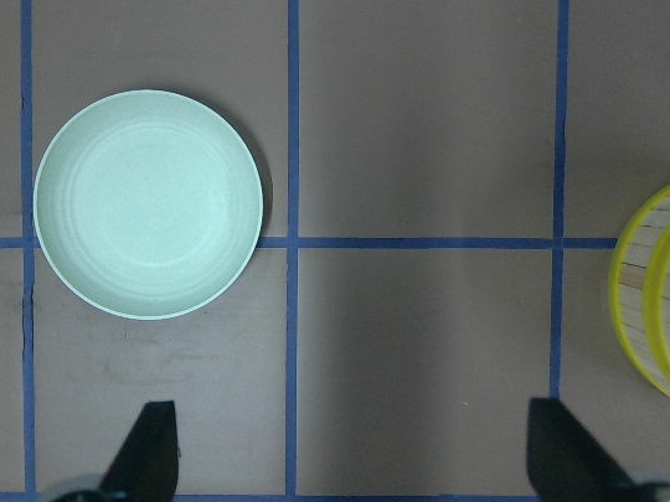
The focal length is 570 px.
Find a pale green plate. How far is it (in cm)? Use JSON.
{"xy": [147, 197], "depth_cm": 52.2}
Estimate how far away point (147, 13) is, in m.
0.522
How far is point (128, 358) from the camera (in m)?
0.530
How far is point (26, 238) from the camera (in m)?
0.526
